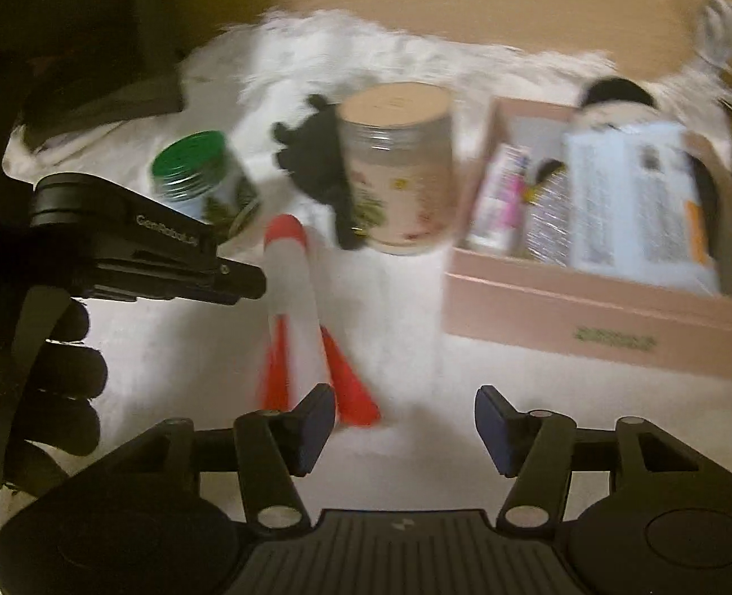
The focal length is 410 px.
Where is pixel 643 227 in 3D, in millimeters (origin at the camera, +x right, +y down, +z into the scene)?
(152, -39, 194)

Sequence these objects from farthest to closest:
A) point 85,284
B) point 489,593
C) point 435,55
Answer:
point 435,55, point 85,284, point 489,593

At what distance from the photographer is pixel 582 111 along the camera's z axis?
0.266 metres

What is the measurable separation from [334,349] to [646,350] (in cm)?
17.8

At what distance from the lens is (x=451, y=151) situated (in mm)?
249

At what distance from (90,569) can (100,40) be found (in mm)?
470

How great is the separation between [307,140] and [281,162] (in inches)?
1.33

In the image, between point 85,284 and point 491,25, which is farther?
point 491,25

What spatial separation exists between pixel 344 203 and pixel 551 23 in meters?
0.269

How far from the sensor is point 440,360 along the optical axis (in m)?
0.236

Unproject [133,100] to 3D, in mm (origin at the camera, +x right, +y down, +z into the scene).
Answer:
(-247, -203, 356)

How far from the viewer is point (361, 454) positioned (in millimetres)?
206

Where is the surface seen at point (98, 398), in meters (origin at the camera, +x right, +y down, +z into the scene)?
(-0.191, 0.071, 0.248)

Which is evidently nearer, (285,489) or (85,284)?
(285,489)

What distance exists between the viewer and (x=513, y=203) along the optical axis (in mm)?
232

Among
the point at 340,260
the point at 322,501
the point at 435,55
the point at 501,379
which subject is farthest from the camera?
the point at 435,55

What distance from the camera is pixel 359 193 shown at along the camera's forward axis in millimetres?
269

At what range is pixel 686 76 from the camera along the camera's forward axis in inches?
10.25

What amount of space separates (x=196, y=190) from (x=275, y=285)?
96 millimetres

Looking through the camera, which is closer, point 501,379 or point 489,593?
point 489,593

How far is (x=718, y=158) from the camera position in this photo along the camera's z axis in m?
0.231

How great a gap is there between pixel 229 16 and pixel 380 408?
17.42 inches

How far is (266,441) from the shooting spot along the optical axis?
81 millimetres
